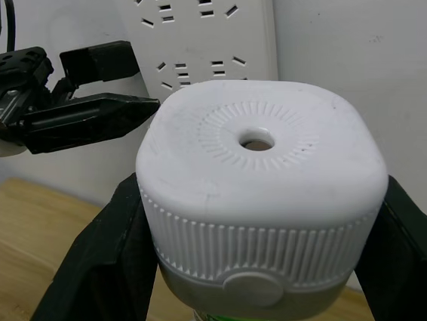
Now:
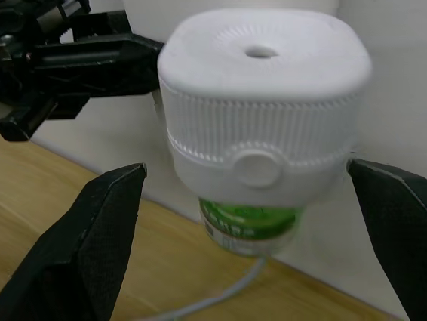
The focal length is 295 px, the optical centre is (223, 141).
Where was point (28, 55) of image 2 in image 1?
moved
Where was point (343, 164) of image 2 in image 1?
moved
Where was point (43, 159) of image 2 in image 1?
[47, 199]
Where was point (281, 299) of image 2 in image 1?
hidden
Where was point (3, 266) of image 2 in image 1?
[17, 303]
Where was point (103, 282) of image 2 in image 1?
on the gripper
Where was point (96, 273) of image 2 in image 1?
on the gripper
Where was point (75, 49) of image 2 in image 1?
moved
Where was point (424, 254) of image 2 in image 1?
on the gripper
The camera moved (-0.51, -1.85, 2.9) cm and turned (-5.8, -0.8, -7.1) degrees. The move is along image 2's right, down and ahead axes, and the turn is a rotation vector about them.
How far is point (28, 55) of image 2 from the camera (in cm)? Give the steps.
In image 1: it moved, so can't triangulate
Estimated depth: about 12.3 cm
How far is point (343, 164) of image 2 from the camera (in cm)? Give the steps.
In image 1: it moved, so can't triangulate
Estimated depth: about 9.1 cm
